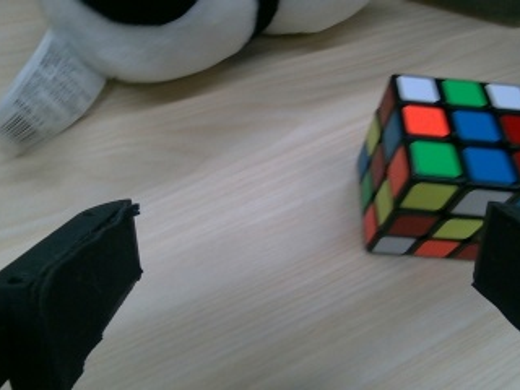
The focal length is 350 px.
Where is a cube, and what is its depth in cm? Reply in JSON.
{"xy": [459, 166], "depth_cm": 11.5}
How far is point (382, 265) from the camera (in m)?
0.16
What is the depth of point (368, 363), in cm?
13.7
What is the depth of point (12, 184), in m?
0.17
